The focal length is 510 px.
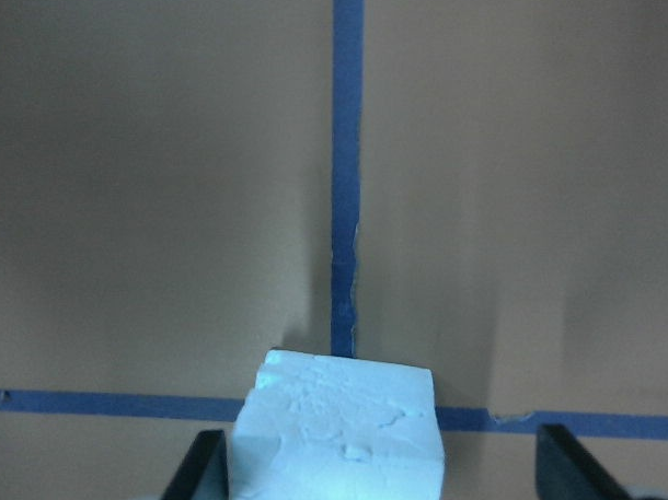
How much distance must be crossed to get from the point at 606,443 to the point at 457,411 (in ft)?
0.183

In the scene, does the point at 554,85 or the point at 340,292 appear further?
the point at 340,292

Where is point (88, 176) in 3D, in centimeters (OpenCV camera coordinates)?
(-8.9, -2.7, 18.7)

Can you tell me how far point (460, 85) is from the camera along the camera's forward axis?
0.545ft

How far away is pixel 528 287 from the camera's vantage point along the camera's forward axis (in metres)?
0.177

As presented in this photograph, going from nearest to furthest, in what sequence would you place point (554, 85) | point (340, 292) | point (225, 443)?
point (225, 443) → point (554, 85) → point (340, 292)

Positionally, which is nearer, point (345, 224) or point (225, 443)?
point (225, 443)

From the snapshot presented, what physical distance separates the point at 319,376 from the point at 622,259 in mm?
110

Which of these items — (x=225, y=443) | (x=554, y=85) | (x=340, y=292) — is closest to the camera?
(x=225, y=443)

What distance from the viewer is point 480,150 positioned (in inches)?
6.67

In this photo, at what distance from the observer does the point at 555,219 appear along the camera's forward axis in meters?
0.171

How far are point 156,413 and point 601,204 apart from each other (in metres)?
0.183

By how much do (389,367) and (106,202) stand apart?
119 mm

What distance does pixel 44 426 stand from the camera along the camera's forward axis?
21.2 cm

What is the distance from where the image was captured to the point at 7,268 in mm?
198

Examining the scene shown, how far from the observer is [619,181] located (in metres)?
0.167

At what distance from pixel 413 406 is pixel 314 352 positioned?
0.047 meters

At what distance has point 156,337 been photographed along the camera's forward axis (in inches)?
7.77

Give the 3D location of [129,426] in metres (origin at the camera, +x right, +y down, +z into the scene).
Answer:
(-0.083, 0.072, 0.207)

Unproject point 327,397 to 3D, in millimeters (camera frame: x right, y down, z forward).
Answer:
(-2, 45, 156)

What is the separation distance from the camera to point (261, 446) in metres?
0.135

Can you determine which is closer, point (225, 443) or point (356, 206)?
point (225, 443)

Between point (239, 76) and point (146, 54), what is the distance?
3.3 centimetres
